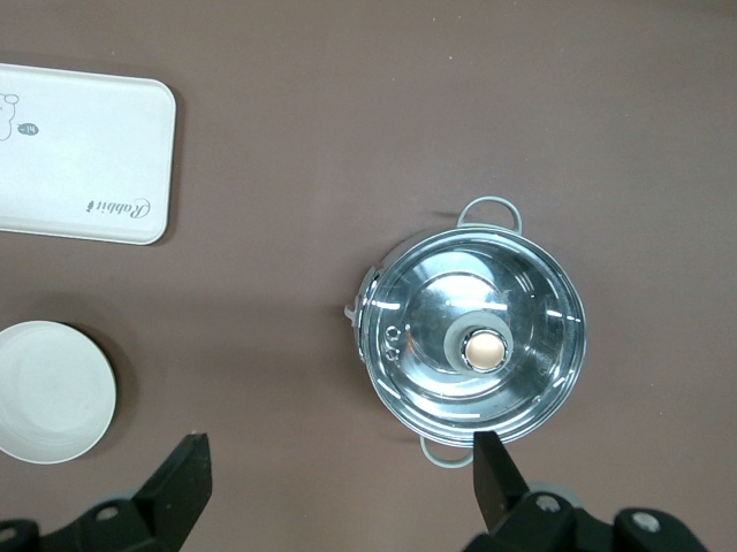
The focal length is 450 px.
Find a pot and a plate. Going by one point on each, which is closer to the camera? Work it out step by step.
Pot: at (469, 322), depth ~ 44.2 cm
Plate: at (58, 382), depth ~ 61.8 cm
Depths: 44.2 < 61.8
Closer: pot
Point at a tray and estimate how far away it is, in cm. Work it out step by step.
Pixel: (85, 137)
Edge pixels: (74, 237), (90, 73)
Size in the image = sqrt((90 - 74)**2 + (237 - 73)**2) = 165 px
Actual size ~ 22.2 cm
Depth = focal length * actual size / size in the image = 450 * 22.2 / 165 = 60.5 cm
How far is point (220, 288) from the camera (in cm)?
61.3
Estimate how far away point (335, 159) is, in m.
0.600
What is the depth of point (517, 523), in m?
0.098
